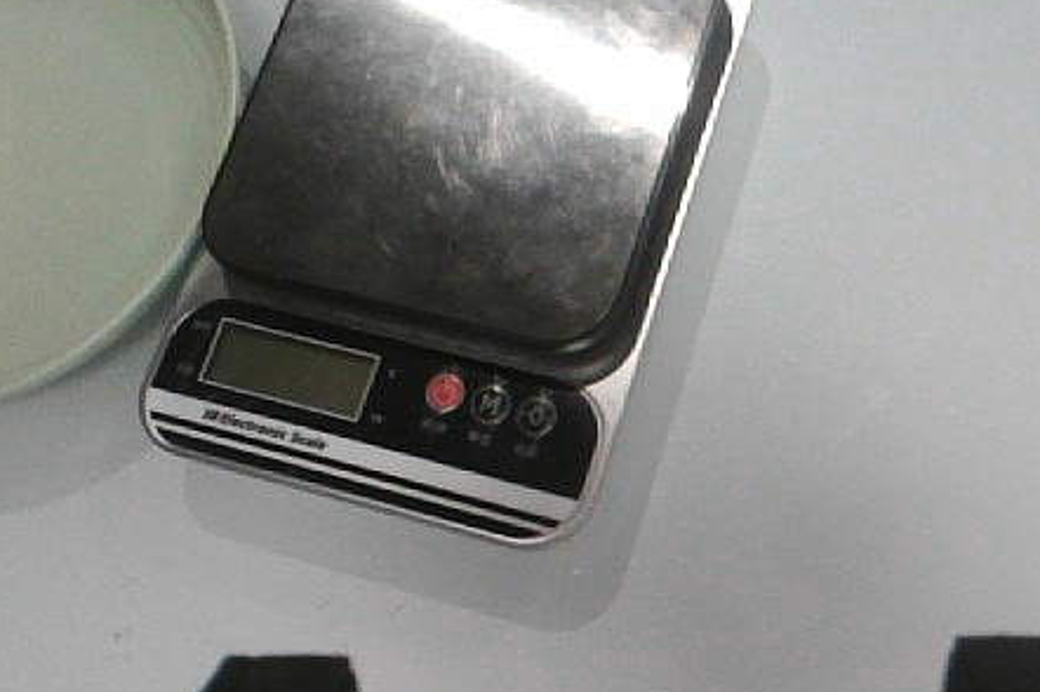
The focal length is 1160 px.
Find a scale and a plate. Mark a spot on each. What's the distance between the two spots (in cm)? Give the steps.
Scale: pixel (455, 182), depth ≈ 34.5 cm
Plate: pixel (83, 36), depth ≈ 42.3 cm
Offset across the image ≈ 16.0 cm
Depth offset = 42.3 − 34.5 = 7.8 cm
Straight-line distance = √(offset across the image² + depth offset²) = √(16.0² + 7.8²) = 17.8 cm
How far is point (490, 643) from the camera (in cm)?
34.2
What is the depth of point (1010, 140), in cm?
36.6
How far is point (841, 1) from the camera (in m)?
0.39
